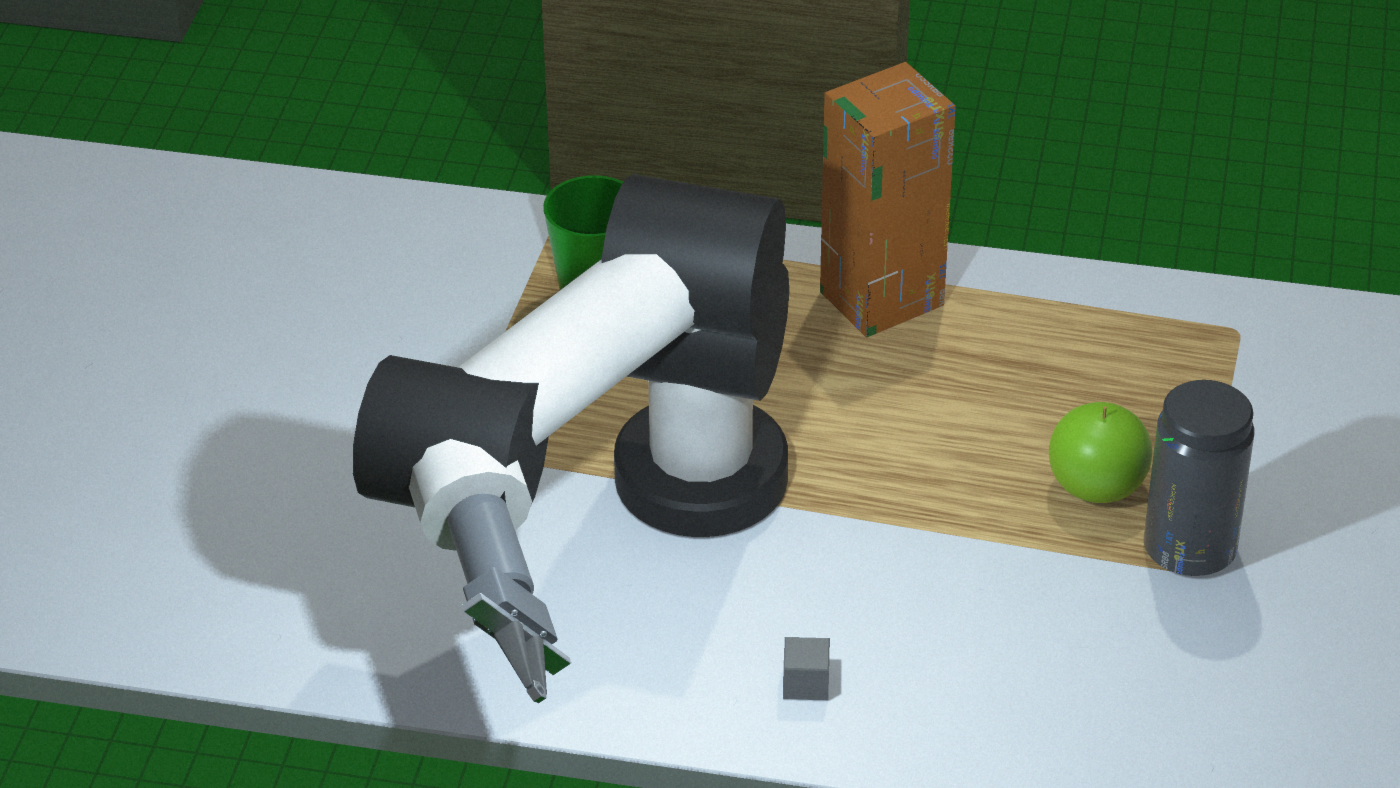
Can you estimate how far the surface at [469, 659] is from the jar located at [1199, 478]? roughly 0.55 metres
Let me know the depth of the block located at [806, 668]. Around 2.30 metres.
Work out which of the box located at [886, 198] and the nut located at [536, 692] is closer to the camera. Closer: the nut
